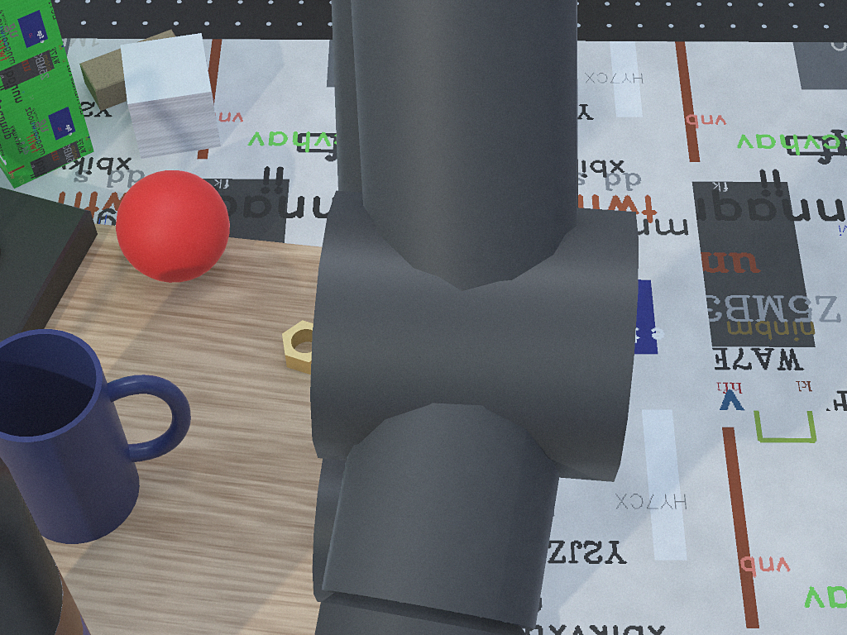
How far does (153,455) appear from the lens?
78.6 cm

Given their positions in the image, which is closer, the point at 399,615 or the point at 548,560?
the point at 399,615

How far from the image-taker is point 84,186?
92.8 centimetres

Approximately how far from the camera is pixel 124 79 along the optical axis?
953mm

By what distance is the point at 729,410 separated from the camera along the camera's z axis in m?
0.83

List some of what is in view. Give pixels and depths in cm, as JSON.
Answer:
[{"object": "mug", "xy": [84, 455], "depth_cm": 72.3}, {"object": "ball", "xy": [172, 226], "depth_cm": 83.4}]

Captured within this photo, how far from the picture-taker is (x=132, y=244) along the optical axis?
842mm

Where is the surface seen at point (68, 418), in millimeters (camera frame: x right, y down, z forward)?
(-194, 55, 798)

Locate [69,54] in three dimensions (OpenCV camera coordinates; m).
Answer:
(-0.241, -0.179, 0.993)

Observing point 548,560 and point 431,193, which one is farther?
point 548,560

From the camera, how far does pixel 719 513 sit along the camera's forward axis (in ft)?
2.61

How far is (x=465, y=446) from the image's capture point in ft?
1.12

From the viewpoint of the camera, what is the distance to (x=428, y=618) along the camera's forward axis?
1.089ft

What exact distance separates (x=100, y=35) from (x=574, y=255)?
1975 mm

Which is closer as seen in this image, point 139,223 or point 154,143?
point 139,223

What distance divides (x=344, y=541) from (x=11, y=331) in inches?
20.95

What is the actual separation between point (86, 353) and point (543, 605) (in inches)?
10.62

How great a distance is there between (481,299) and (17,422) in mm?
494
